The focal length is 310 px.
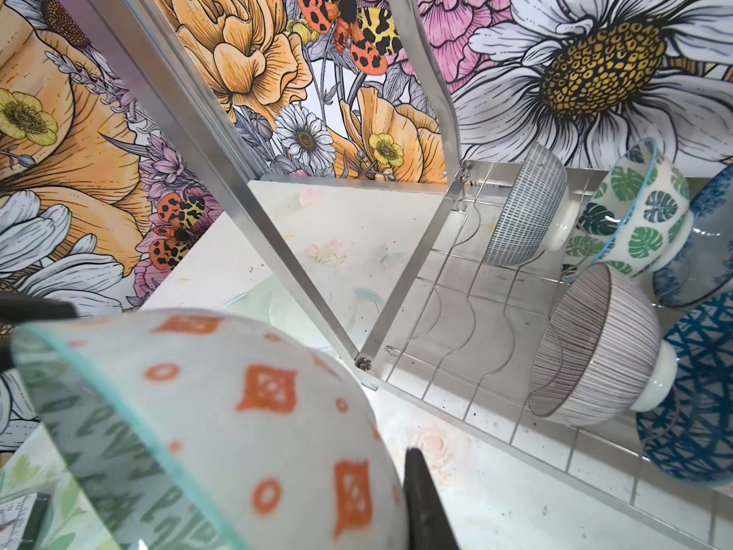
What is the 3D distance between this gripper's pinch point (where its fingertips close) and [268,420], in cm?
5.3

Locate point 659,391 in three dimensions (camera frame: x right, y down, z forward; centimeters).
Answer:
(17.9, 6.6, 17.3)

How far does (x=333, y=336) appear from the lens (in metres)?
0.249

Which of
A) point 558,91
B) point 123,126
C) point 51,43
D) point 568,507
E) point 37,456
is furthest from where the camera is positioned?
point 123,126

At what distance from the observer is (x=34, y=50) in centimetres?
45.3

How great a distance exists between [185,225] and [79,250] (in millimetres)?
167

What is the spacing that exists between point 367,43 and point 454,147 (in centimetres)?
17.5

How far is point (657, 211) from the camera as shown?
8.11 inches

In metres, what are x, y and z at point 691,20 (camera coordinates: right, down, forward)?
(0.280, -0.205, 0.259)

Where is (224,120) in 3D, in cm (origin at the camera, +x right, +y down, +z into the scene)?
(-28.1, -28.7, 65.0)

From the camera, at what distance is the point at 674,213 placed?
0.206 metres

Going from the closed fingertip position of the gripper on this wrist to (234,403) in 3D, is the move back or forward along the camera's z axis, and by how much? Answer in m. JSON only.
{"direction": "back", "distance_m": 0.037}

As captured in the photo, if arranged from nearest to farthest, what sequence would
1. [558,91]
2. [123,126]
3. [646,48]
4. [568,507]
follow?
[568,507]
[646,48]
[558,91]
[123,126]

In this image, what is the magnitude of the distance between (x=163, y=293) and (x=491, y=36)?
0.598m

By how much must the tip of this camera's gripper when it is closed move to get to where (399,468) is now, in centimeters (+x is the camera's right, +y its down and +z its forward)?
(2.6, 11.3, 18.4)

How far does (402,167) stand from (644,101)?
12.54 inches

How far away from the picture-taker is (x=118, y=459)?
10.6 cm

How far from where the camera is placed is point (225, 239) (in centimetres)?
59.3

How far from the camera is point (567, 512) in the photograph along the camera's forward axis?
0.715 feet

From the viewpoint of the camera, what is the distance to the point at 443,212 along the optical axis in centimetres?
37.3

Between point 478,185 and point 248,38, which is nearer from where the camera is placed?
point 478,185

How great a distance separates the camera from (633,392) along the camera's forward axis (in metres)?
0.165

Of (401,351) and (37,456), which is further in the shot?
(37,456)

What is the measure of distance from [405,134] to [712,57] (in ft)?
1.076

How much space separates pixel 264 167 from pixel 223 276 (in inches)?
11.87

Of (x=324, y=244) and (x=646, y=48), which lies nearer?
(x=646, y=48)

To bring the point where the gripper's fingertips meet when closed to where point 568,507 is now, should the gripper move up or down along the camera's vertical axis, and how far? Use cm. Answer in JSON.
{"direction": "down", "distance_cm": 11.3}
